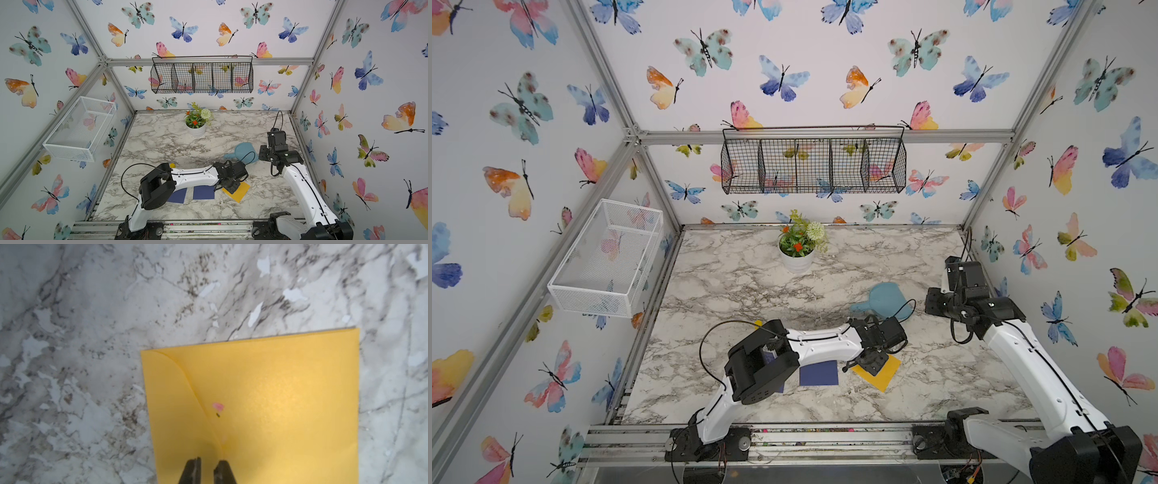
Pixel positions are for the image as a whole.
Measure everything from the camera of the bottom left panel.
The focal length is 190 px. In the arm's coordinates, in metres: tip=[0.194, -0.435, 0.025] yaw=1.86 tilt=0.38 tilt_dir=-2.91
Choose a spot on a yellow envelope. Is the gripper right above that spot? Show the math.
Yellow envelope: pixel (269, 421)
Spot straight below the gripper: (204, 459)
Offset right in the picture ≈ 0.033 m
Offset up in the picture ≈ 0.020 m
Picture right, in the arm's axes = (cos(yaw), sin(yaw)) = (cos(1.86), sin(1.86)) = (-0.285, 0.958)
Picture up, in the arm's axes = (-sin(yaw), cos(yaw)) = (-0.958, -0.285)
Move = offset right × picture right + offset up × picture up = 0.033 × (-0.285, 0.958) + 0.020 × (-0.958, -0.285) = (-0.029, 0.026) m
Goal = tip + move = (0.194, -0.435) + (-0.029, 0.026) = (0.165, -0.409) m
Length of the move = √((-0.029)² + 0.026²) = 0.039 m
Lined up (within 0.02 m)? 0.039 ≥ 0.02, so no
